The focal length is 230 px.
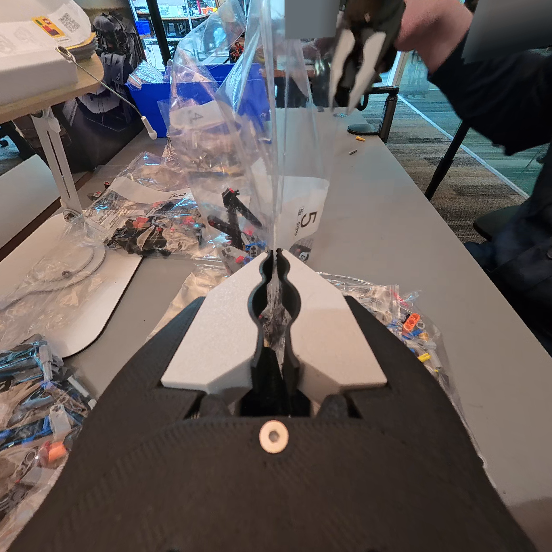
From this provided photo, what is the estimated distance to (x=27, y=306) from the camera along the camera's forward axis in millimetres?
235

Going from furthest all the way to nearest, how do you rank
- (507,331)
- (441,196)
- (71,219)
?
1. (441,196)
2. (71,219)
3. (507,331)

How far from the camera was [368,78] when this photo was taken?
35.9 cm

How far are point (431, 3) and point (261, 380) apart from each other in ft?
1.82

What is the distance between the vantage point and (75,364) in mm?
203

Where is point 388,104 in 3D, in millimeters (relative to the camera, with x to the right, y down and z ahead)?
(286, -435, 588)

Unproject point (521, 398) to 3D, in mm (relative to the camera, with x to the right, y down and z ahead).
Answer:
(191, 96, 181)

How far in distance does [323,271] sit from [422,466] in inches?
9.06

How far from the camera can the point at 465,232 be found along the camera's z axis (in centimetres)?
142.0

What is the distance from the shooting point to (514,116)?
1.241 feet

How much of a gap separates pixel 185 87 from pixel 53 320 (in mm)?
243

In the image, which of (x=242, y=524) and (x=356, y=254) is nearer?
(x=242, y=524)

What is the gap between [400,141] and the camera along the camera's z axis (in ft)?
7.64

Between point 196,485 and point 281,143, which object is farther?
point 281,143

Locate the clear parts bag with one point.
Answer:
[254,155]

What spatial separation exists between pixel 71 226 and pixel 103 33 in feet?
1.47

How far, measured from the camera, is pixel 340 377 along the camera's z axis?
2.55 inches

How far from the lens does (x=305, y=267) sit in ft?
0.37
